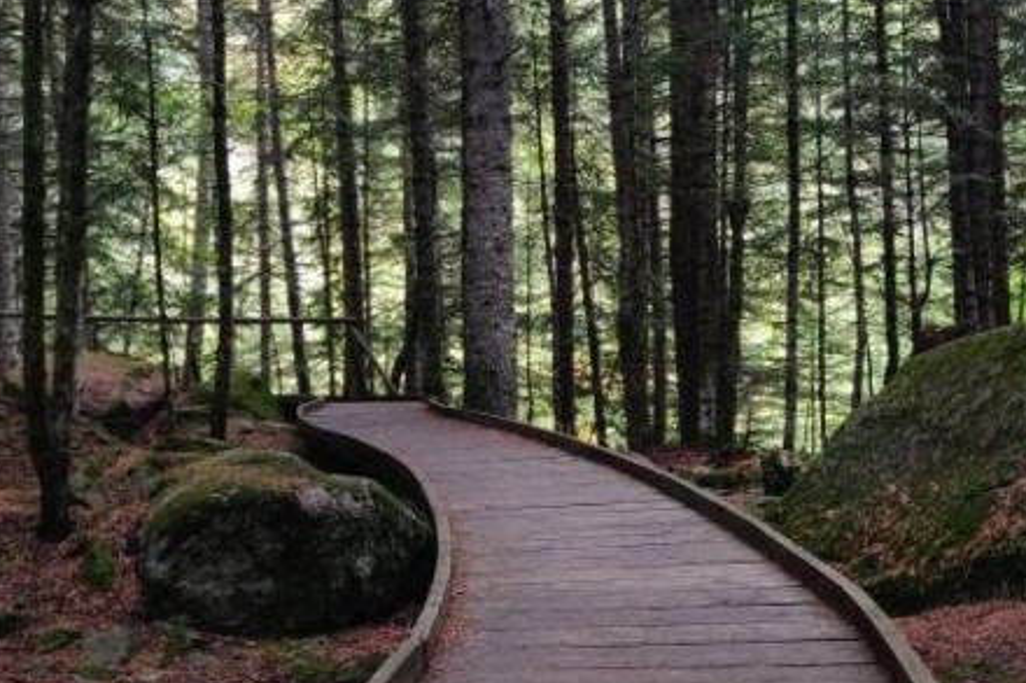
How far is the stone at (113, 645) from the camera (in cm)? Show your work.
Endpoints: (80, 656), (139, 637)
Real size ≈ 38.1 cm
Size in the image = √((139 - 80)² + (656 - 637)²) = 62 px
Focal length ≈ 1110 px
Depth = focal length × real size / size in the image = 1110 × 38.1 / 62 = 682.1 cm
